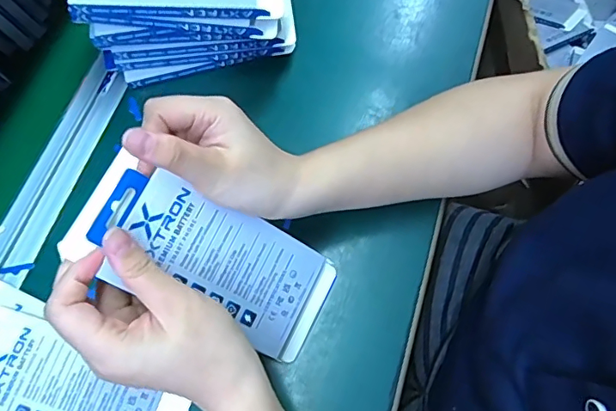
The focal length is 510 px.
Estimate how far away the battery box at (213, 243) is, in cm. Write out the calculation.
Edges: (85, 203), (315, 319)
Real size ≈ 17.0 cm
Size in pixels = √((315 - 85)² + (319 - 203)²) = 258 px
Distance = focal length · real size / size in pixels = 510 · 17.0 / 258 = 33.6 cm
